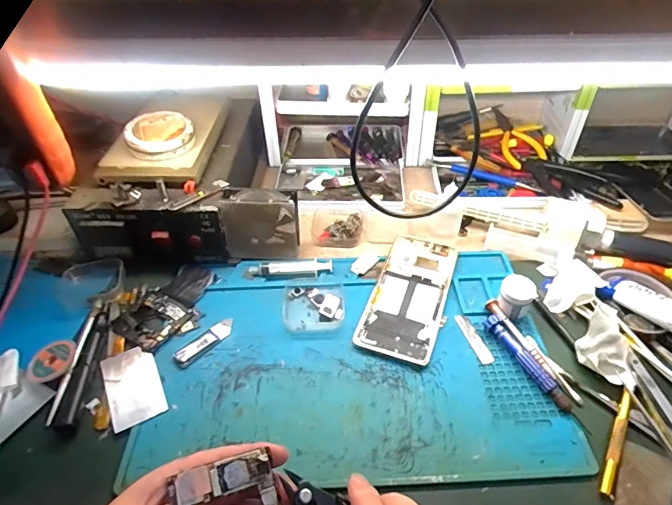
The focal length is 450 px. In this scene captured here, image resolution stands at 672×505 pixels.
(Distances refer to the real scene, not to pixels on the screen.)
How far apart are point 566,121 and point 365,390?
0.477 m

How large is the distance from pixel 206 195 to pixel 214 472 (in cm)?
29.5

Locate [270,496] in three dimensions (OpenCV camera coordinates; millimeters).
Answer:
(-41, 151, 278)

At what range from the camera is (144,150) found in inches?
19.80

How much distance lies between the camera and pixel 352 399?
1.313 ft

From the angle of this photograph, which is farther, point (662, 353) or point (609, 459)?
point (662, 353)

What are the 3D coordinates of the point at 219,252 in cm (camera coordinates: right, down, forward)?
(-13.4, 0.0, 51.7)

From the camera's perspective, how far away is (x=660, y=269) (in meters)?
0.491

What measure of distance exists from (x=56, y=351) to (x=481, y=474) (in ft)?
1.299

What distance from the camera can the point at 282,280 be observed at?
1.636 feet

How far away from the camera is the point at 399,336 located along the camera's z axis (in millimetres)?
439

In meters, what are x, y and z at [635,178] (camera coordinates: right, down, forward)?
(0.412, -0.101, 0.616)

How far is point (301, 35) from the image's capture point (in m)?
0.606

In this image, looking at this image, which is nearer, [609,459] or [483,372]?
[609,459]

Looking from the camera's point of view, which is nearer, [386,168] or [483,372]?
[483,372]

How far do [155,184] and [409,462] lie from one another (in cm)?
37.9

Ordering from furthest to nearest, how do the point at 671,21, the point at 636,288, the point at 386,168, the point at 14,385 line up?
the point at 386,168, the point at 636,288, the point at 14,385, the point at 671,21

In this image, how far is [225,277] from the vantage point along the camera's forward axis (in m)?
0.511

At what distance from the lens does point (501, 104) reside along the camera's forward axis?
68.5 centimetres

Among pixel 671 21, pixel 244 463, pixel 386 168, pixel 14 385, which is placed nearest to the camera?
pixel 244 463

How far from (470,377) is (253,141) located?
1.392ft

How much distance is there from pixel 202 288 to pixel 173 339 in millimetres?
73

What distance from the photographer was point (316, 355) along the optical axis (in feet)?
1.431
